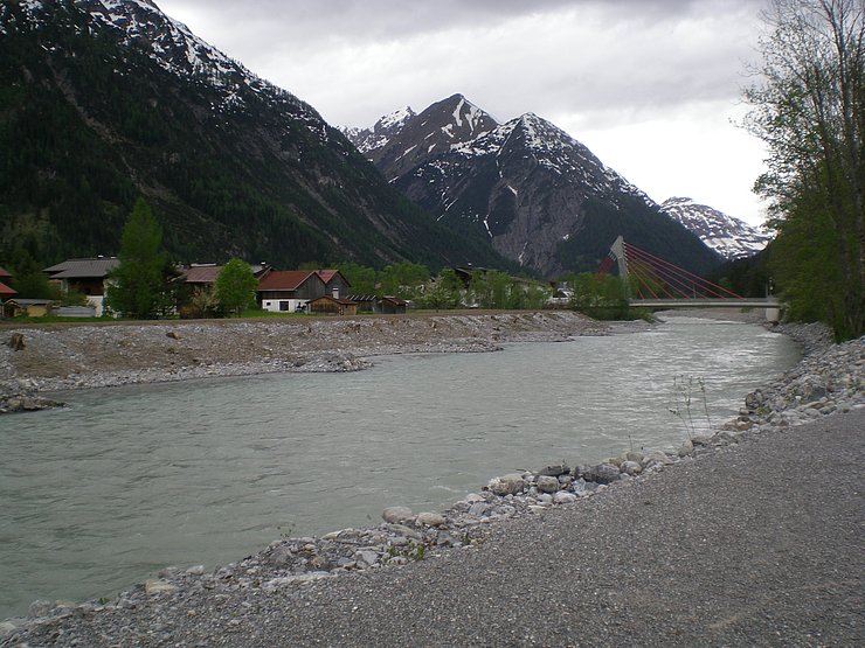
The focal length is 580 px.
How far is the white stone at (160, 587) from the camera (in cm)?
645.3
